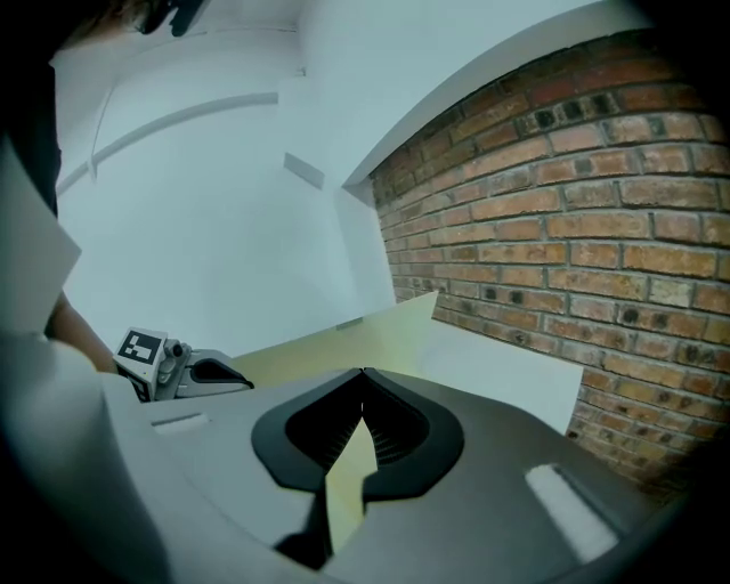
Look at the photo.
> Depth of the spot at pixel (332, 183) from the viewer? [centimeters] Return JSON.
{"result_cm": 73.5}
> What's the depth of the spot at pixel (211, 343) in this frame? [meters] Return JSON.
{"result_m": 0.674}
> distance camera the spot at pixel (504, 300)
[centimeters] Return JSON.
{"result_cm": 40.9}
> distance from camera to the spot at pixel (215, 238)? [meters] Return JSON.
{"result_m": 0.643}
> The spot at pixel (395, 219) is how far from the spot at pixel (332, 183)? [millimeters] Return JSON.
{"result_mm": 349}
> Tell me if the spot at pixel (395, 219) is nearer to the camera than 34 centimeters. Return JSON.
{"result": false}
